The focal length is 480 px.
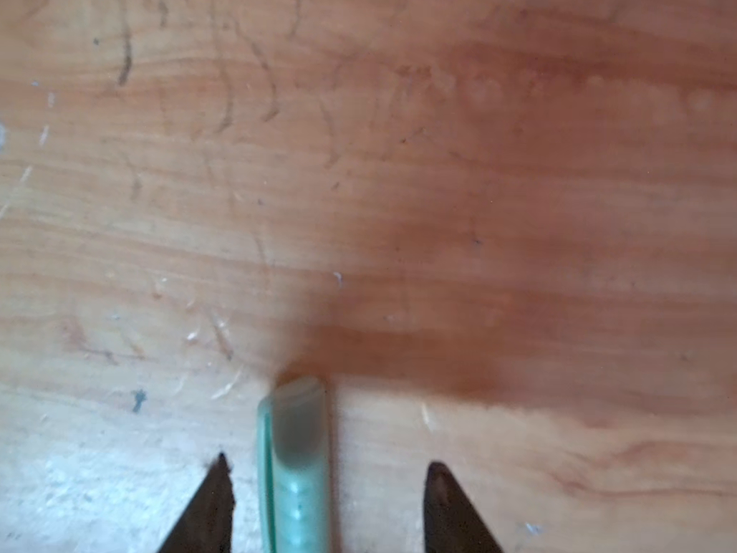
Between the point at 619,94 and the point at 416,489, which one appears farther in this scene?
the point at 416,489

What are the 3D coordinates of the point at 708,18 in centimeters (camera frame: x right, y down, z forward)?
(6.9, -5.0, 9.9)

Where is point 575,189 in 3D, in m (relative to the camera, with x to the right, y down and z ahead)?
(0.044, -0.018, 0.107)

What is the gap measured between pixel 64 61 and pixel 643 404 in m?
0.151

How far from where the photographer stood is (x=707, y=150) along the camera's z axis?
0.345ft

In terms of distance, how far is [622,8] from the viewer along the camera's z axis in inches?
3.88

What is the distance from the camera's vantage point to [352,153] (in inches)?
4.15

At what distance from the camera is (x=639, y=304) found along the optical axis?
0.113 meters

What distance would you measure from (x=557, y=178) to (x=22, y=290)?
0.129m

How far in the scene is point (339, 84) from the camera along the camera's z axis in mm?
102

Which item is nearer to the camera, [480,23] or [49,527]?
[480,23]

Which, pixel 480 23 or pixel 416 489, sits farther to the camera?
pixel 416 489

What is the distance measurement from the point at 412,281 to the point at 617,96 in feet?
0.186

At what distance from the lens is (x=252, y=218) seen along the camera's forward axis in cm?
10.9

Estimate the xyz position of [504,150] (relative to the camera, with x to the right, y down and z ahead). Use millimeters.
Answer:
(29, -26, 105)

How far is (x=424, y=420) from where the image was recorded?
0.391 ft

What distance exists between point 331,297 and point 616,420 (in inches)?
2.73

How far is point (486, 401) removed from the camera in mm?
118

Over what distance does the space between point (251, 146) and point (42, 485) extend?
0.327ft

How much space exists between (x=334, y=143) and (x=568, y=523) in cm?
10.0

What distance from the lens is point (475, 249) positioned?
0.110 metres
